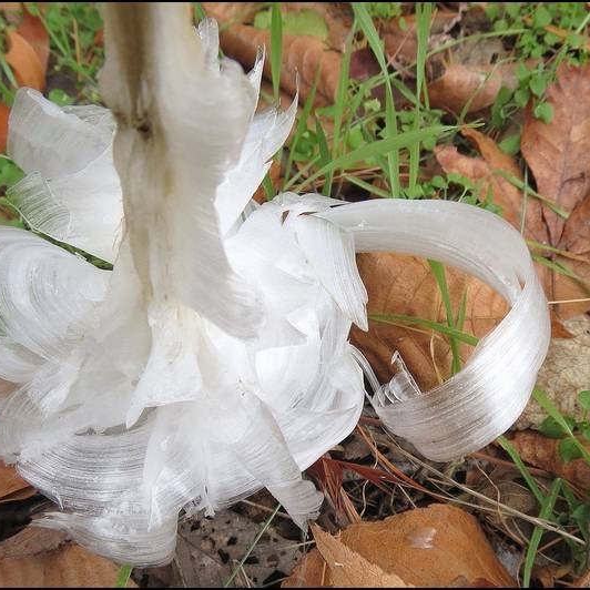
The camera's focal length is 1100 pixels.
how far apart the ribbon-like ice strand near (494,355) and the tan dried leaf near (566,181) Around 114 millimetres.
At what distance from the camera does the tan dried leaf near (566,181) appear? Around 296 millimetres.
